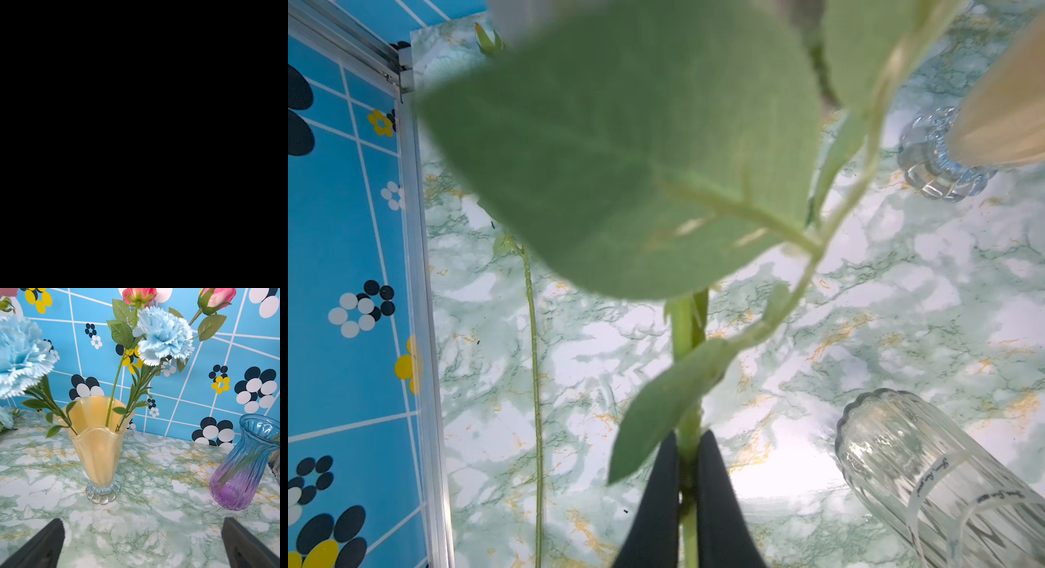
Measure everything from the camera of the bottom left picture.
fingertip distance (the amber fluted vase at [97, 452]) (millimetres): 234
